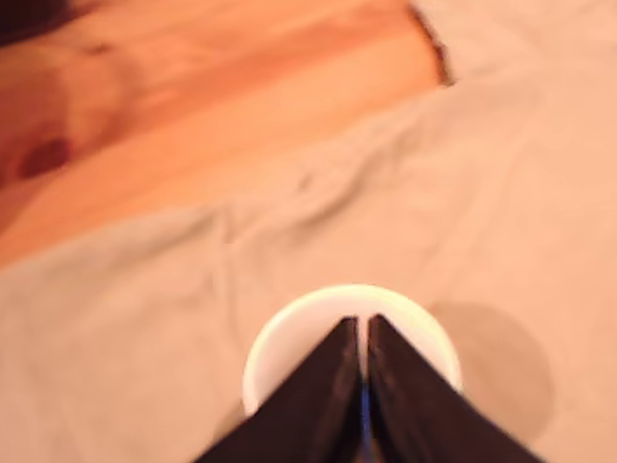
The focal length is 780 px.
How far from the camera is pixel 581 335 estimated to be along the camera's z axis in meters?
0.40

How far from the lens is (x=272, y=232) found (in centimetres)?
43.6

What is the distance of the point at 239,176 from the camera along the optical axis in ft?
1.56

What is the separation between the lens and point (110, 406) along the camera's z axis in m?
0.39

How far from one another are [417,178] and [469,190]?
0.03 meters

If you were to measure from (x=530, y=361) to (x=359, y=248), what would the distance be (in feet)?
0.35

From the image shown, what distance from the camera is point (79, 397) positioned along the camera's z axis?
1.302 ft

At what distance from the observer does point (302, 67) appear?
1.742ft

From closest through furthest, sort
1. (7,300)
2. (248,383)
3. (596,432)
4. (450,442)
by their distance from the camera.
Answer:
(450,442)
(248,383)
(596,432)
(7,300)

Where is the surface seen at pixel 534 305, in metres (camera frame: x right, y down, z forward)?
(0.117, 0.038, 0.409)

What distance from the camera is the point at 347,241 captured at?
439mm

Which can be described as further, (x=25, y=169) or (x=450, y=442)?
(x=25, y=169)

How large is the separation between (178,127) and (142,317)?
141 mm

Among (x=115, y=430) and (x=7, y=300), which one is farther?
(x=7, y=300)

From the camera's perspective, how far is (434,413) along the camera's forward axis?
94 millimetres

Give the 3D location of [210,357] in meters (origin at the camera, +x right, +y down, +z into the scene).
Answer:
(-0.049, 0.063, 0.404)

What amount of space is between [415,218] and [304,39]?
0.18 m

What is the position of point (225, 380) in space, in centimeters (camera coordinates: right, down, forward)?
(-4.1, 7.3, 39.6)

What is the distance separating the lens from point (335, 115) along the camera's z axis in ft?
1.65

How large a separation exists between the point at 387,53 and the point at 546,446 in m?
0.28

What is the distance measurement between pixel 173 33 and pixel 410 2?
173 mm

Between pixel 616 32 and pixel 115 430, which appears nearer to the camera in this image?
pixel 115 430

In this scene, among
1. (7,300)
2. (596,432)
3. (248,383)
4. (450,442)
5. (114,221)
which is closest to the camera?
(450,442)
